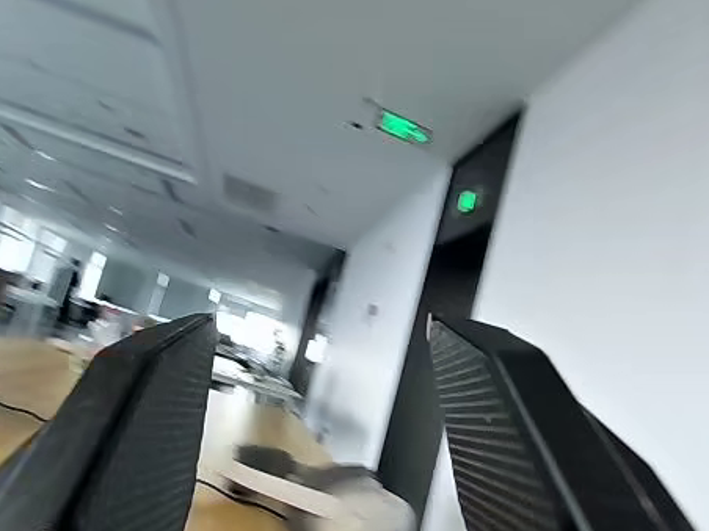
camera range to the spot at (468, 519) - 3 in
the spot at (449, 406) observed depth - 3 in
the spot at (327, 472) distance from viewpoint - 24 in
point-to-point distance the spot at (199, 328)–the spot at (449, 406) - 2 in
